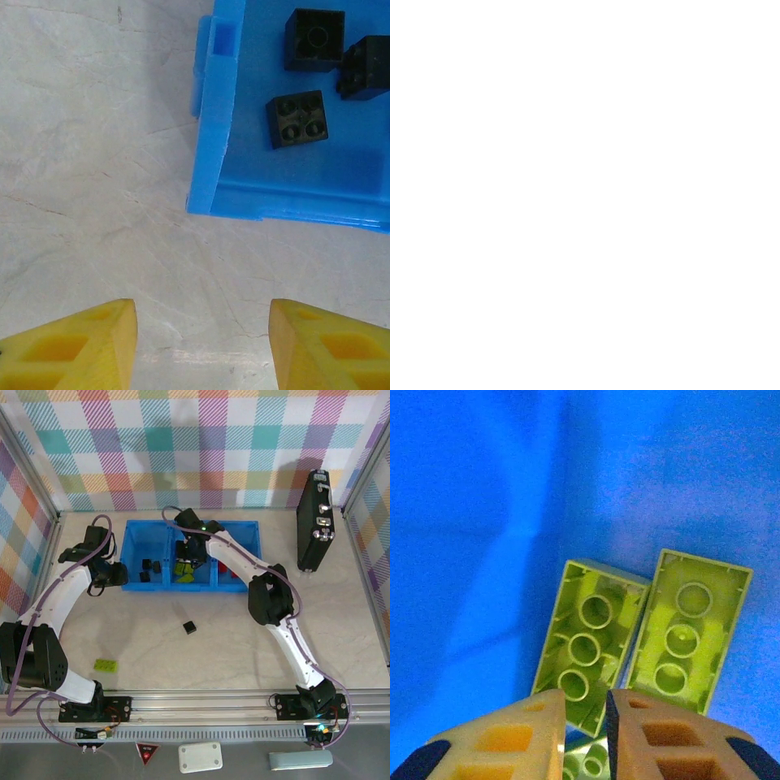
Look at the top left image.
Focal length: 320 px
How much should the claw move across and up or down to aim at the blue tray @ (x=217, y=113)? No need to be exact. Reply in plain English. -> Pointing the fingers straight at the blue tray @ (x=217, y=113) calls for a shift of 1 centimeter right and 5 centimeters up.
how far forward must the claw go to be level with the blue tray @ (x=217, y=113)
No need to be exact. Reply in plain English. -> For the fingertips to be even with the blue tray @ (x=217, y=113), the arm must advance 4 centimeters.
